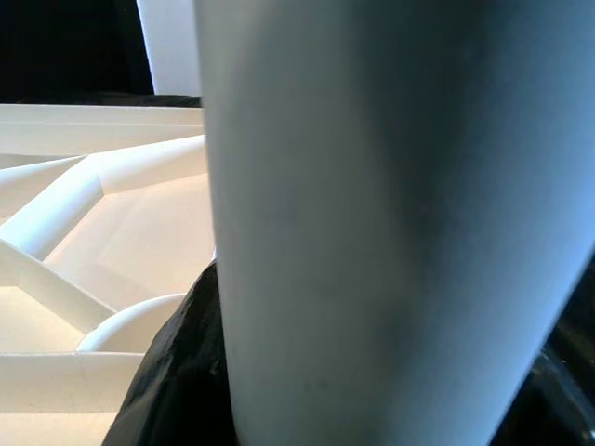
Q: Which object, the spot at (401, 151) or the spot at (112, 216), has more distance to the camera?
1: the spot at (401, 151) 2: the spot at (112, 216)
A: 2
Q: How far does the camera sit from the spot at (242, 432)?
1: 6.1 cm 2: 10.0 cm
A: 1
Q: Tell me the distance between the camera and the spot at (150, 51).
1: 26.9 cm 2: 52.4 cm
A: 2
Q: distance between the spot at (242, 432) and the spot at (150, 51)?
1: 12.8 cm 2: 120.6 cm 3: 57.0 cm 4: 27.0 cm
A: 3
